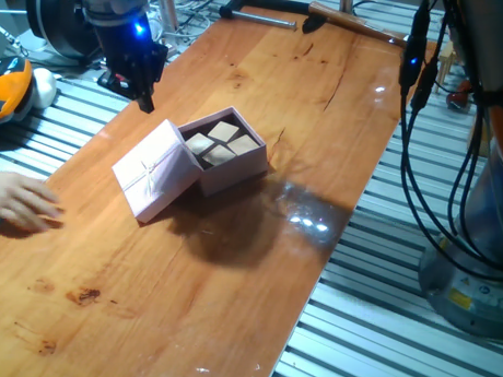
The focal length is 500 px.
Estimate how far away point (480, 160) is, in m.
0.70
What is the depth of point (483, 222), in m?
0.68
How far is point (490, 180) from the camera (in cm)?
68.0
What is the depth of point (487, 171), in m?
0.69
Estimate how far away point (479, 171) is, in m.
0.70
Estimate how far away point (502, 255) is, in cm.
66.3
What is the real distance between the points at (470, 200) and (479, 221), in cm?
3.3
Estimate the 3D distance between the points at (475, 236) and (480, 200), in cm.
5.0
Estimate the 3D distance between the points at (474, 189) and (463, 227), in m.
0.06
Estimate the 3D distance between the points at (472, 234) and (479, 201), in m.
0.05
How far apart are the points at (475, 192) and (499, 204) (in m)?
0.04
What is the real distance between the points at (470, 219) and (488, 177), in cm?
6.1
